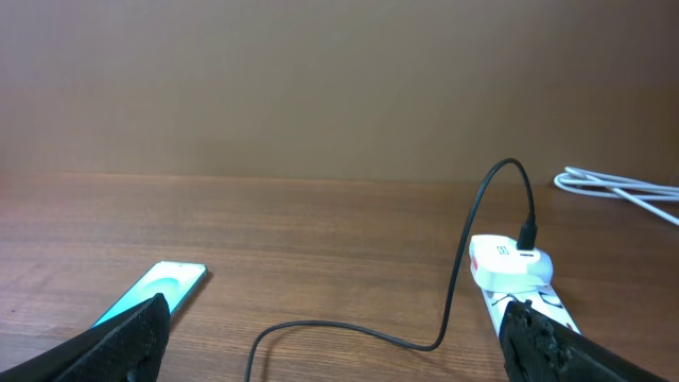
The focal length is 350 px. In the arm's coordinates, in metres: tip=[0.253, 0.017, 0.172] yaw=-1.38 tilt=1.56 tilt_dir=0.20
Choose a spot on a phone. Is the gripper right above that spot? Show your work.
Phone: at (173, 279)
Going straight down, the gripper lands: below the image
Gap right in the image ≈ -0.185 m
Gap up in the image ≈ 0.227 m
Image right, in the arm's axes = (cos(yaw), sin(yaw)) = (cos(-1.38), sin(-1.38)) = (0.190, -0.982)
Image up, in the arm's axes = (-sin(yaw), cos(yaw)) = (0.982, 0.190)
Move = gap right × image right + gap up × image up = -0.185 × (0.190, -0.982) + 0.227 × (0.982, 0.190) = (0.188, 0.225) m
Goal = tip + move = (0.253, 0.017) + (0.188, 0.225) = (0.441, 0.242) m
Distance to move = √(0.188² + 0.225²) = 0.293 m
Lined up (within 0.02 m)? 0.293 ≥ 0.02, so no
